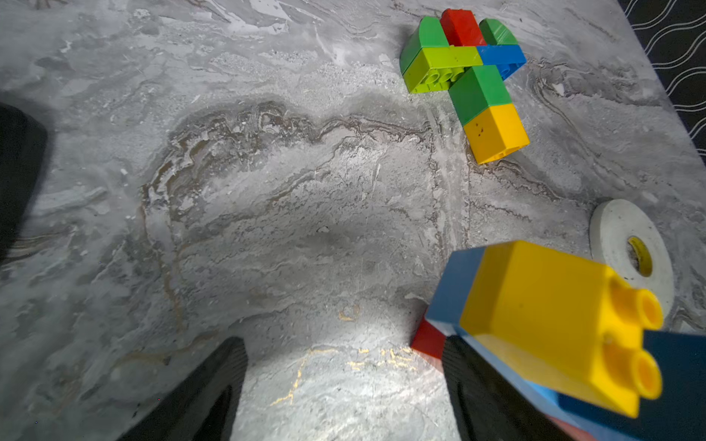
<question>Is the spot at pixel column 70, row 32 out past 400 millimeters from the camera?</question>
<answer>no</answer>
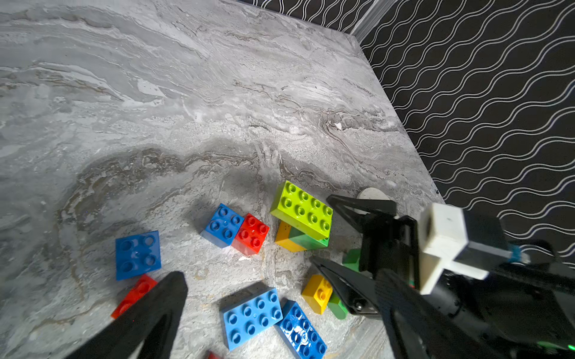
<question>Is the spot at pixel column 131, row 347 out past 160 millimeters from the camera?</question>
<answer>no</answer>
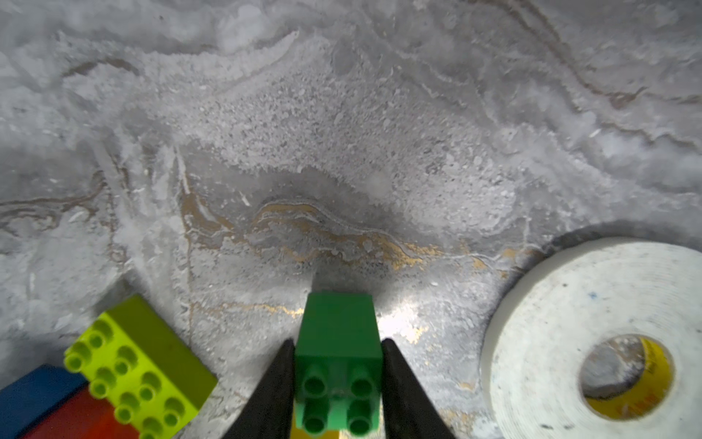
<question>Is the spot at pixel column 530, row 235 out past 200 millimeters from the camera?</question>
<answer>no</answer>
